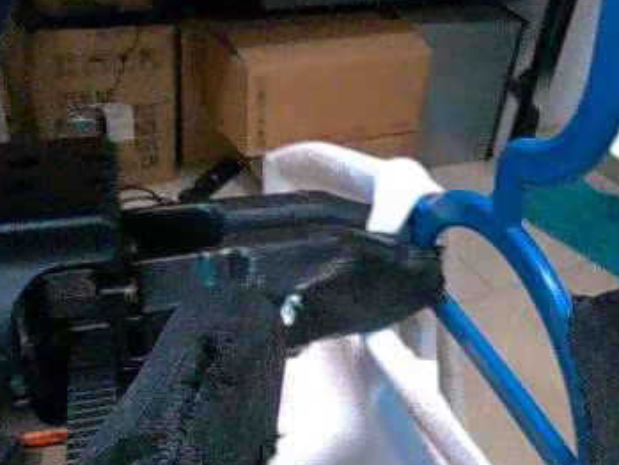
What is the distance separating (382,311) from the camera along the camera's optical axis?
0.161 m

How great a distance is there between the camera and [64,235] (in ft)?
0.467

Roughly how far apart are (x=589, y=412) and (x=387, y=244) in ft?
0.236

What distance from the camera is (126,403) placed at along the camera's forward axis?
7.0cm

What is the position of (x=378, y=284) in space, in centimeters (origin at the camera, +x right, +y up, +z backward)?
(1.6, -1.2, -15.8)

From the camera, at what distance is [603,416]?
0.280 ft

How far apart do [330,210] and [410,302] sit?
0.107 feet

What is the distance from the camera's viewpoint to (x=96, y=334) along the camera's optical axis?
14.7 centimetres

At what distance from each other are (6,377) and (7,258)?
0.077ft

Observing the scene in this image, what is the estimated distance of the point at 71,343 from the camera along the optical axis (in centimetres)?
14.8

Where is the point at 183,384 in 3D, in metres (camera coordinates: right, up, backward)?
(-0.012, -0.015, -0.072)

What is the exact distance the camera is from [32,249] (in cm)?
14.2

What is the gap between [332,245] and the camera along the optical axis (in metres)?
0.155

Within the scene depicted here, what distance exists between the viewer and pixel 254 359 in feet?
0.266

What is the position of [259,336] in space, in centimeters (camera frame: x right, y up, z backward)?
(-0.6, -1.3, -8.6)
